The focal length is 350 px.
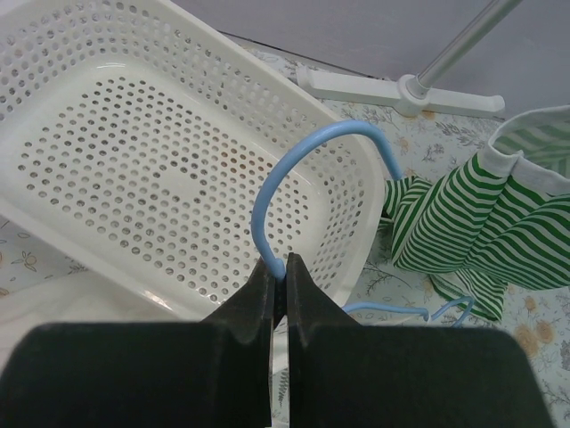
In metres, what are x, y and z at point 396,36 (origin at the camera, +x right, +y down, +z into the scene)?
(0.156, -0.255, 0.486)

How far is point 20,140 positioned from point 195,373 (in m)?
0.382

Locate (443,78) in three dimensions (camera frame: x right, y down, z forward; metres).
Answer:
(0.250, -0.220, 0.550)

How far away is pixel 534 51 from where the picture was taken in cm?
51.0

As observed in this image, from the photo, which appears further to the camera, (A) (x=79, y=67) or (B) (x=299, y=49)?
(B) (x=299, y=49)

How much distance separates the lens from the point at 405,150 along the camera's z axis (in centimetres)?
49.3

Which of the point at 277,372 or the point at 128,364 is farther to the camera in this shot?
the point at 277,372

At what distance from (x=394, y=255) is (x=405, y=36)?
31.9 centimetres

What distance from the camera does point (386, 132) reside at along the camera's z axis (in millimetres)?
493

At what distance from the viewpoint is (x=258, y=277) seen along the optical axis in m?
0.112

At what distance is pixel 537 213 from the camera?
19.4 cm

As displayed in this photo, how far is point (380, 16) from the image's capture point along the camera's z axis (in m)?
0.459

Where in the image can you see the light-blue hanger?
[298,153]

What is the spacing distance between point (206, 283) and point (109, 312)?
3.32 inches

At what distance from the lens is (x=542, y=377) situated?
1.418ft

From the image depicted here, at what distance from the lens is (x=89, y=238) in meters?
0.309

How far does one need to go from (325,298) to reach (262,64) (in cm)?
30.6

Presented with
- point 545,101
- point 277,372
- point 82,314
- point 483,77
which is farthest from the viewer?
point 545,101

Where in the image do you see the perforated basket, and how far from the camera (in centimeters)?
[134,143], 35.5 centimeters
